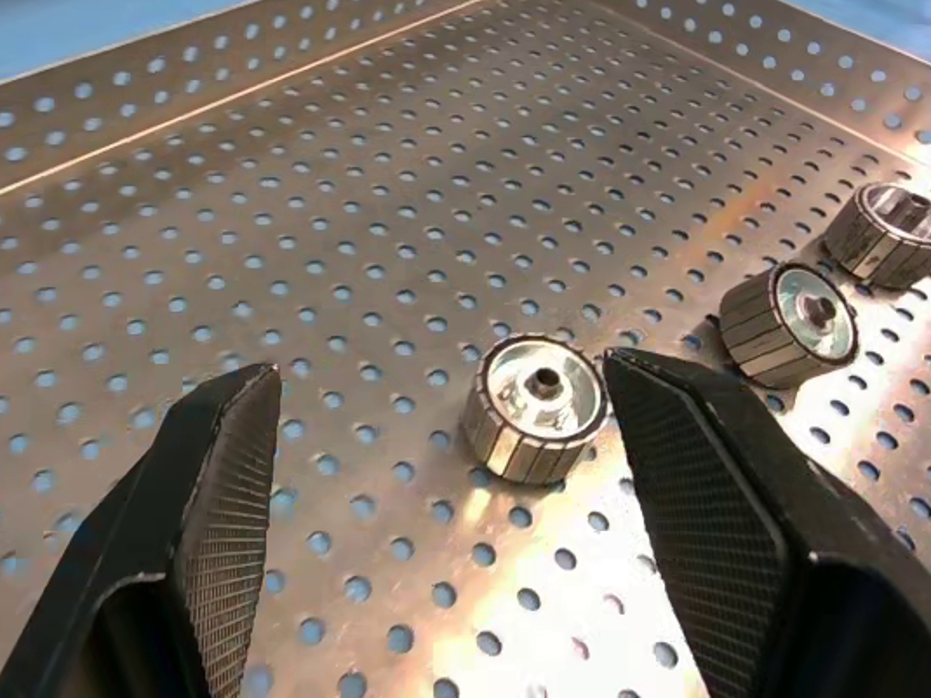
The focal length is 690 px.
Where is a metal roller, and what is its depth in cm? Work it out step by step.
Location: (535, 411)
Opposite edges: (491, 468), (571, 348)
Size in the image = sqrt((571 - 491)^2 + (468 - 348)^2) = 144 px
Actual size ≈ 4.0 cm
Distance = focal length * actual size / size in the image = 690 * 4.0 / 144 = 19.2 cm
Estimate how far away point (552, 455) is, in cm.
17.6
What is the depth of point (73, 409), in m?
0.188
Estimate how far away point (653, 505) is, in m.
0.091
